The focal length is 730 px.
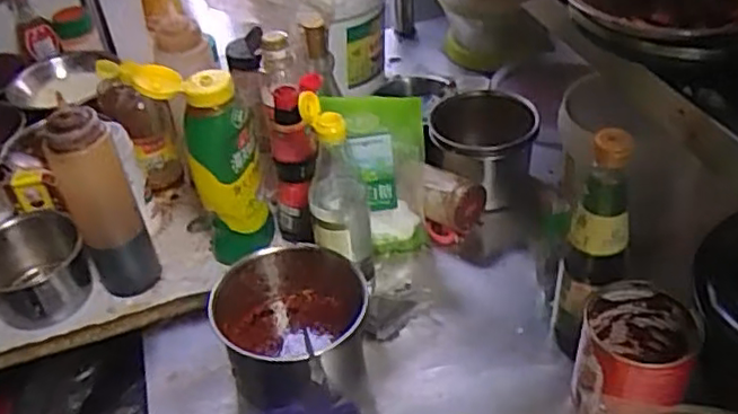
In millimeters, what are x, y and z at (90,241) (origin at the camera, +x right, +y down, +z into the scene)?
(-308, 39, 791)

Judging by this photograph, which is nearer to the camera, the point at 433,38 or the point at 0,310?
the point at 0,310

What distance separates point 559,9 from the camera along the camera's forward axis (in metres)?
0.769

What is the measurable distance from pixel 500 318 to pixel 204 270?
0.352 m

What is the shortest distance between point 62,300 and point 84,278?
4.0 cm

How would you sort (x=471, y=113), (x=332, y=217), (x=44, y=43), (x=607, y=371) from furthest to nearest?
(x=44, y=43) > (x=471, y=113) > (x=332, y=217) > (x=607, y=371)

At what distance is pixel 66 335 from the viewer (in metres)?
0.827

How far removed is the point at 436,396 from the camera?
2.470ft

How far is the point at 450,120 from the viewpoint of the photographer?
100.9 cm

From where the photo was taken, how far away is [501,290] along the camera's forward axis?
87.8 centimetres

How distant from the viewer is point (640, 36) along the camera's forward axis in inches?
23.51

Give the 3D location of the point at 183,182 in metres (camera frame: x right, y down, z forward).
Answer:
(-0.262, -0.035, 1.018)

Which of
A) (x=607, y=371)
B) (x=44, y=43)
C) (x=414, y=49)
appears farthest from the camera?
(x=414, y=49)

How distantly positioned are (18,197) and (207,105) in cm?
29.0

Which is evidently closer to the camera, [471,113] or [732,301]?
[732,301]

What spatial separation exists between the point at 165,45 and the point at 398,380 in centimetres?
48.0

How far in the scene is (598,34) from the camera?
0.623 m

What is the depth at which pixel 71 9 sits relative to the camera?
1.113m

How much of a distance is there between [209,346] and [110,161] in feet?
0.794

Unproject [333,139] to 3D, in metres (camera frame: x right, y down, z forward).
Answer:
(-0.035, -0.066, 0.711)

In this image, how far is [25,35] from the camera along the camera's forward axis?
113.3cm

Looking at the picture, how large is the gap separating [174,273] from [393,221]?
274 mm

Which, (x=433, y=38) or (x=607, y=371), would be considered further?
(x=433, y=38)
